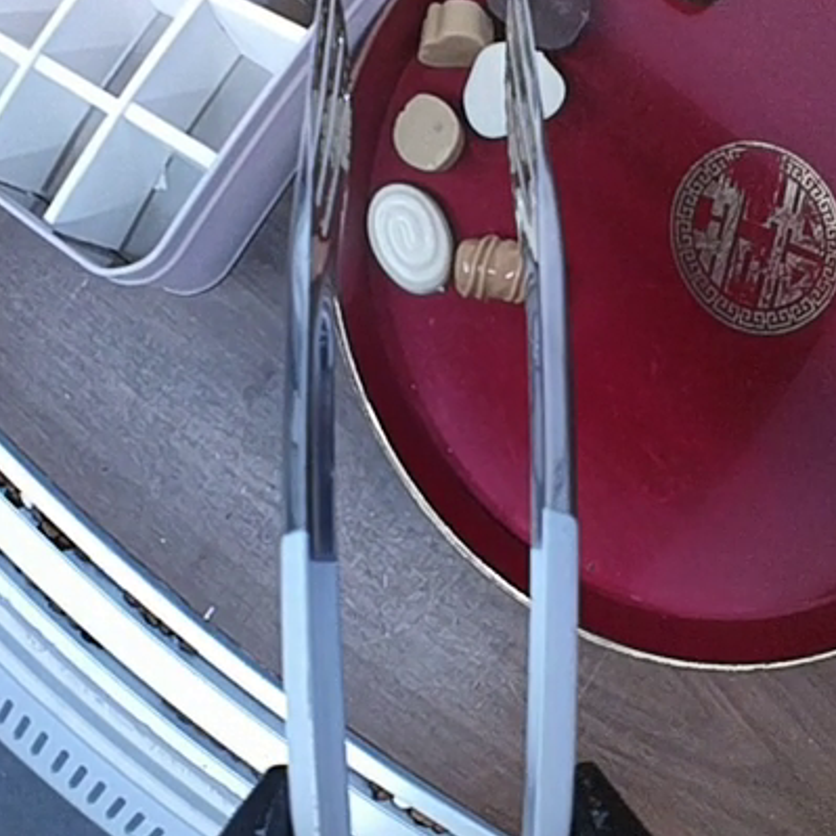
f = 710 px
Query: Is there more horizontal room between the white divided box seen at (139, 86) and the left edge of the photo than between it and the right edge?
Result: No.
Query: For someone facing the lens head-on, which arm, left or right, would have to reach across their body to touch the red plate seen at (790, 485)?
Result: Right.
